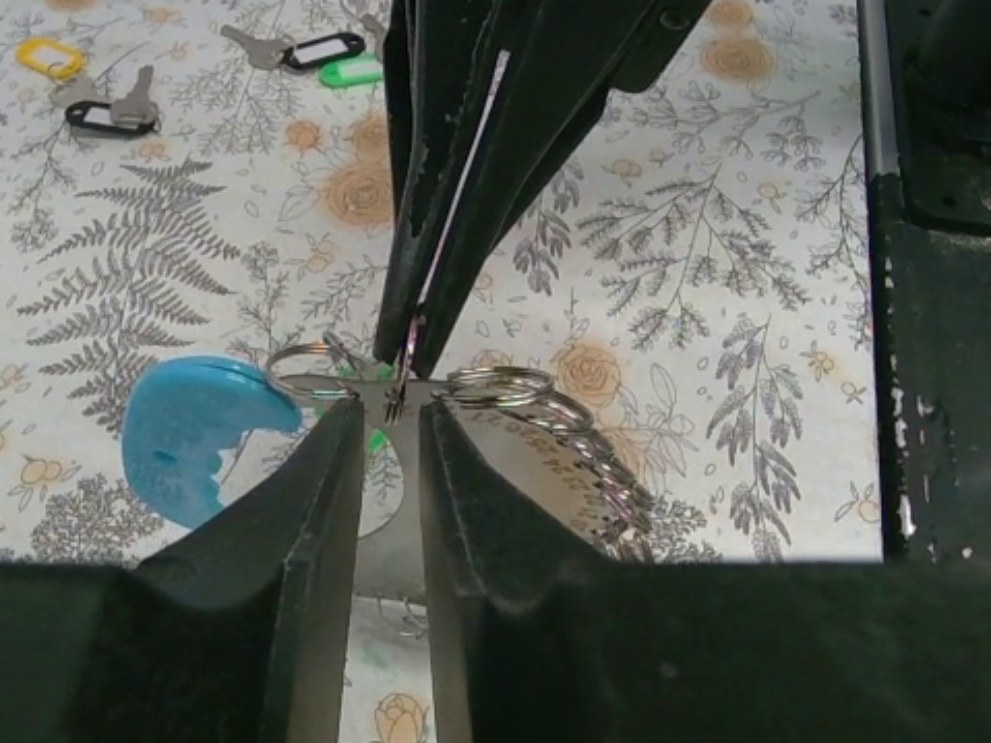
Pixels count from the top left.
What's the approach distance from the fingertips to the yellow tag at pixel x=50, y=56?
Answer:
Roughly 33.5 cm.
Determine how far the end effector tips are from the green key tag at pixel x=352, y=71.
Answer:
It's 33.5 cm.
In order to align with the yellow tag at pixel x=50, y=56, should the arm translate left or right?
Answer:
Left!
